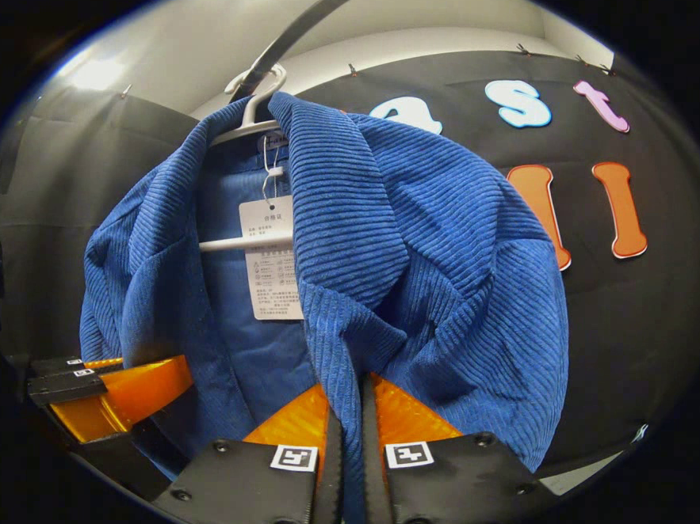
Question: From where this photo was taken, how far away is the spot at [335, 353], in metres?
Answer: I'd say 0.102 m.

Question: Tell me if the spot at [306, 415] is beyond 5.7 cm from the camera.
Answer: Yes.

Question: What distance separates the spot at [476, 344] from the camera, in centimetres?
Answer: Depth: 12.2 cm.

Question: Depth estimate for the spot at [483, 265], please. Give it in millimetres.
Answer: The camera is 118 mm from the spot at [483, 265].

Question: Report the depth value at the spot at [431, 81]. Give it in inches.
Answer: 26.2 in, roughly.

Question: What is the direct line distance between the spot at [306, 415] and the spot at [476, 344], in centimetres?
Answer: ~9.7 cm

